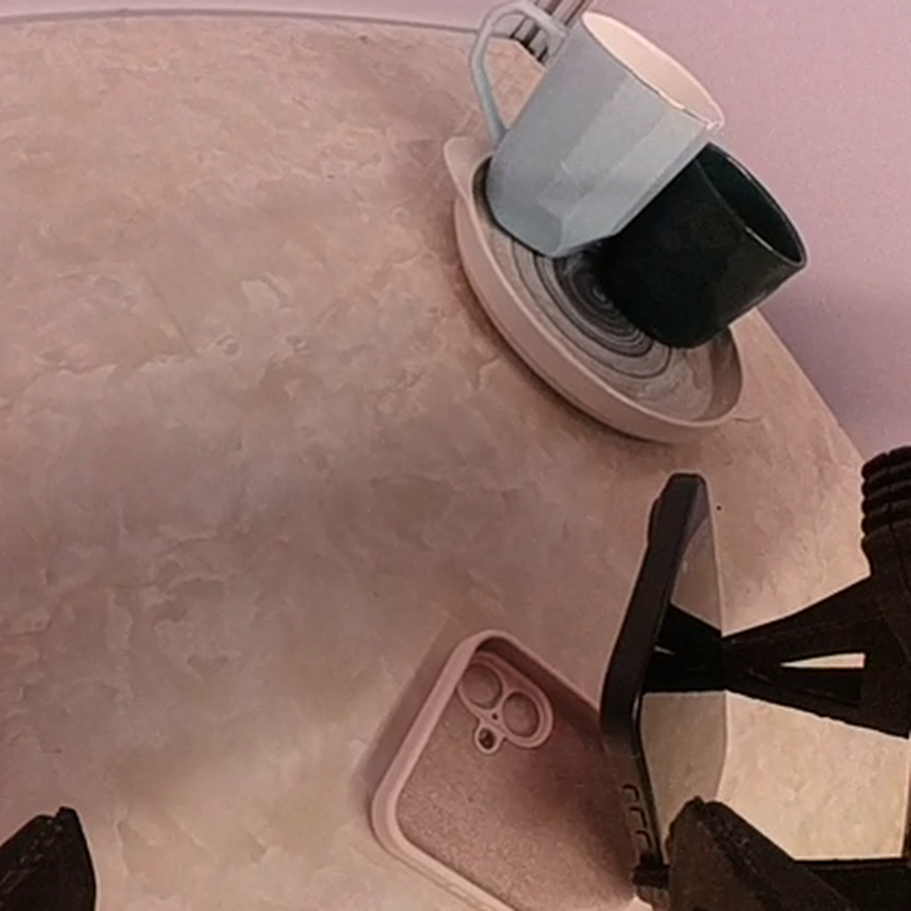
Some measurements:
Prompt: If the image is read out row by row starting from the top, is the black phone reached after the light blue mug near (x=598, y=138)?
Response: yes

Prompt: Suppose the planner flips the frame vertically. Which side, left or right, holds the black phone?
Response: right

Prompt: To stretch a string straight from the camera to one object, which needs the shorter string, the black phone or the dark mug near (x=713, y=249)?
Response: the black phone

Prompt: Would the left arm have the shorter reach to the dark mug near (x=713, y=249), if arms stood at the photo's left and right edges?
Response: no

Prompt: If the black phone were shoved to the left across the picture, would it head toward the middle or the edge?
Response: the middle

